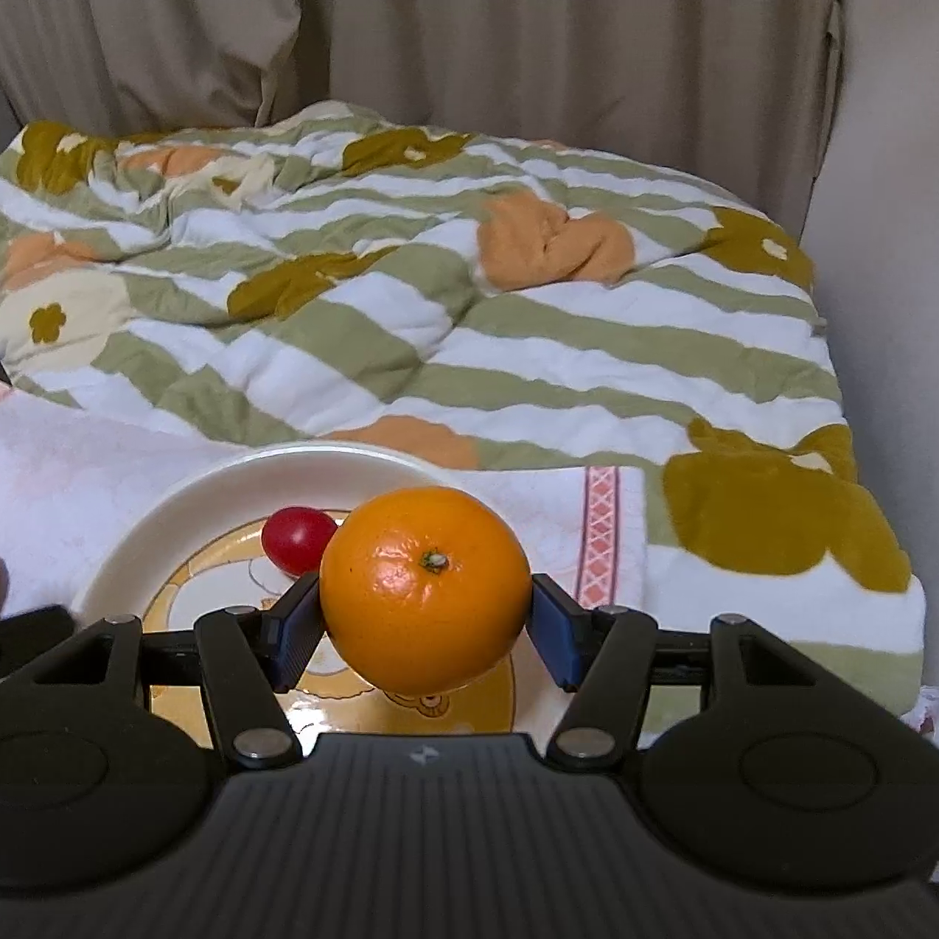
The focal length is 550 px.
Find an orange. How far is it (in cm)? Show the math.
Position in the image: (424, 577)
Opposite edges: (323, 615), (528, 564)
Size in the image = sqrt((528 - 323)^2 + (615 - 564)^2) = 211 px
True size: about 4.9 cm
Distance from the camera = focal length * true size / size in the image = 550 * 4.9 / 211 = 12.8 cm
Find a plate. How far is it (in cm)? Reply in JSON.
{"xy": [191, 560], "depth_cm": 23.2}
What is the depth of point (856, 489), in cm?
33.8
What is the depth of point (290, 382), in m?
0.521
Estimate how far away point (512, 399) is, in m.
0.543
